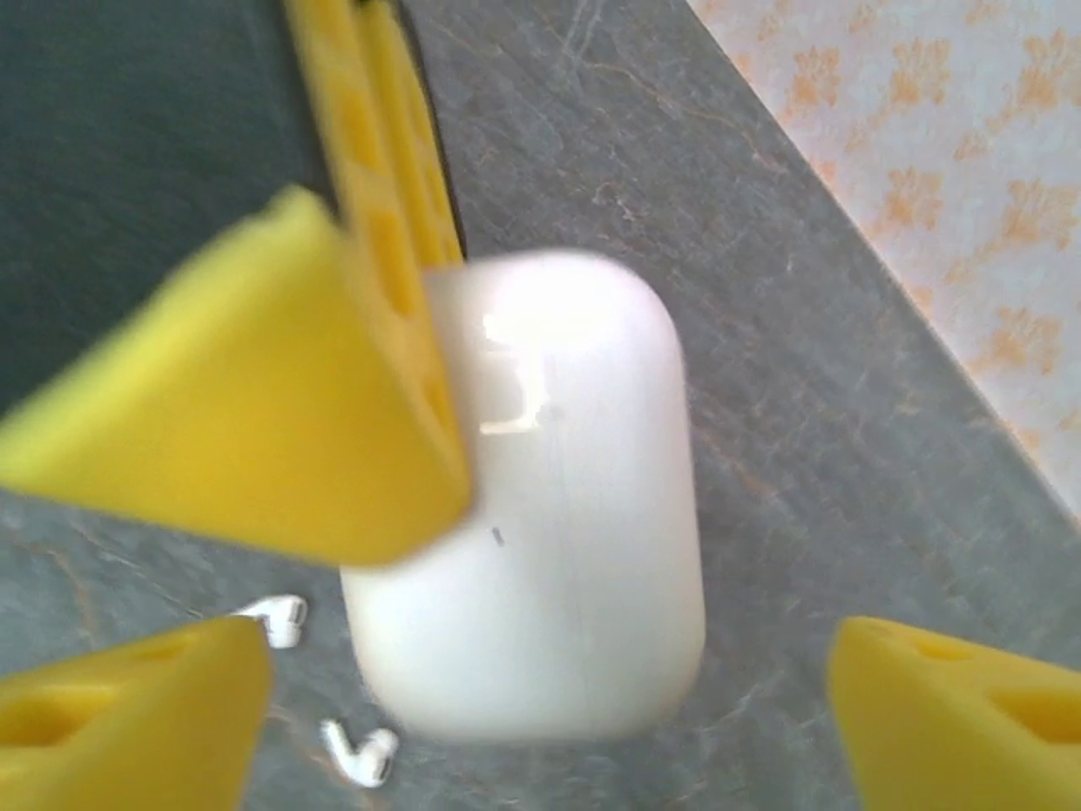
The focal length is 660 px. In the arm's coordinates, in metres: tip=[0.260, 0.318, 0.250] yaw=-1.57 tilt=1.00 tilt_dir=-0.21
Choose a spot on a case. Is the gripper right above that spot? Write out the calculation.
Case: at (549, 575)
Spot straight below the gripper: (549, 648)
Offset right in the picture ~ -0.008 m
Offset up in the picture ~ 0.004 m
Picture right, in the arm's axes = (cos(yaw), sin(yaw)) = (cos(-1.57), sin(-1.57)) = (0.001, -1.000)
Picture up, in the arm's axes = (-sin(yaw), cos(yaw)) = (1.000, 0.001)
Move = offset right * picture right + offset up * picture up = -0.008 * (0.001, -1.000) + 0.004 * (1.000, 0.001) = (0.004, 0.008) m
New position = tip + move = (0.260, 0.318) + (0.004, 0.008) = (0.264, 0.326) m
Distance to move = sqrt(0.004**2 + 0.008**2) = 0.009 m
Lined up (within 0.02 m)? 0.009 < 0.02, so yes
